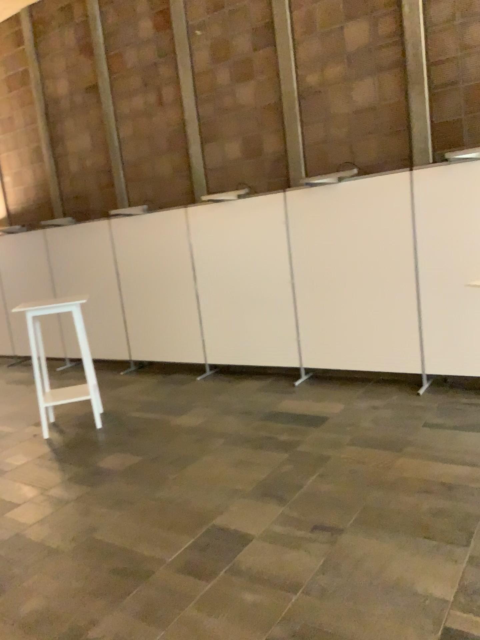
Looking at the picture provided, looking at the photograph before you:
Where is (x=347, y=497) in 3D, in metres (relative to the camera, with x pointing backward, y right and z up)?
(-3.12, 0.63, -1.08)

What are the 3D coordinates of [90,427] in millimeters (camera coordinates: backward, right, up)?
(-4793, -1335, -1027)

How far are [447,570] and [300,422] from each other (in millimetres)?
2039

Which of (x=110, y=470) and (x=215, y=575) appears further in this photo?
(x=110, y=470)

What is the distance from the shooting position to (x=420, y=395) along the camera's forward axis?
4609 millimetres

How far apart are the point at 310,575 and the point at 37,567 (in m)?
1.41

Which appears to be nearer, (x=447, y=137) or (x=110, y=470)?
(x=110, y=470)

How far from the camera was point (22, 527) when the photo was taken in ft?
10.5

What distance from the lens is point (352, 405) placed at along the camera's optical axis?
4.62 meters

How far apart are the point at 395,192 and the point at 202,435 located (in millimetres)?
2666

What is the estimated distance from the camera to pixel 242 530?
2910mm

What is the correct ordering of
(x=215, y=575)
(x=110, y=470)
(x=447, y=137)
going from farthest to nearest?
(x=447, y=137), (x=110, y=470), (x=215, y=575)

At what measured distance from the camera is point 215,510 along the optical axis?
3.15 meters

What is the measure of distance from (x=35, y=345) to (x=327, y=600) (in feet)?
10.7

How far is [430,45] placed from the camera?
448 cm

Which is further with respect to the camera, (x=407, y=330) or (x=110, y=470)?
(x=407, y=330)

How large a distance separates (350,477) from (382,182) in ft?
8.70

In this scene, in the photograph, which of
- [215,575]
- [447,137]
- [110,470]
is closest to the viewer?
[215,575]

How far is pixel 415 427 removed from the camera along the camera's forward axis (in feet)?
13.0

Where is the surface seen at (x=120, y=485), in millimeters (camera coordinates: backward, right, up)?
(-3619, -805, -1165)

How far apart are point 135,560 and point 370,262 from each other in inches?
129

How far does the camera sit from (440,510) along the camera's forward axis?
2.87 m

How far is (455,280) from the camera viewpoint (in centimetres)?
456
